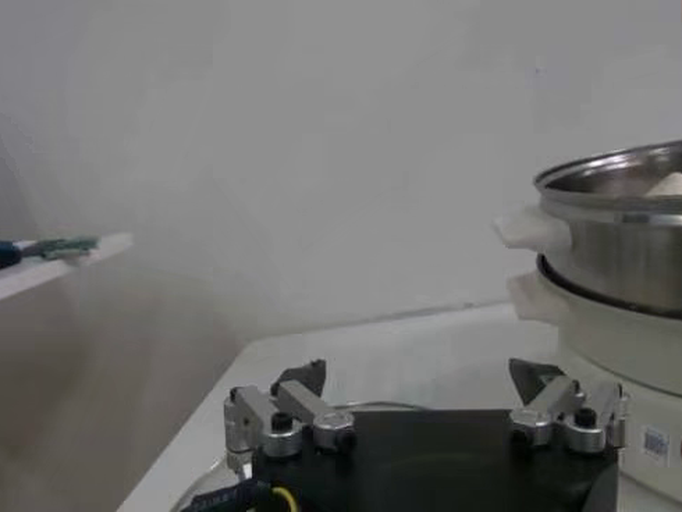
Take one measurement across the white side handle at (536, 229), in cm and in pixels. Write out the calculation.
True span ≈ 5.6 cm
Endpoints: (494, 229), (568, 229)
Span in pixels = 568 - 494 = 74 px
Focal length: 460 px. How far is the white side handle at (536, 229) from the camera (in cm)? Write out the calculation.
Distance from the camera = focal length * true span / span in pixels = 460 * 5.6 / 74 = 34.8 cm
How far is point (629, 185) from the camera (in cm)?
44.9
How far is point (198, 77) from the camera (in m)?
0.636
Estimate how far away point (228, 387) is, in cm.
59.8
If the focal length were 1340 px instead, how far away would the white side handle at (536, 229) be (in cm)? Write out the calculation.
Distance from the camera = focal length * true span / span in pixels = 1340 * 5.6 / 74 = 101.4 cm
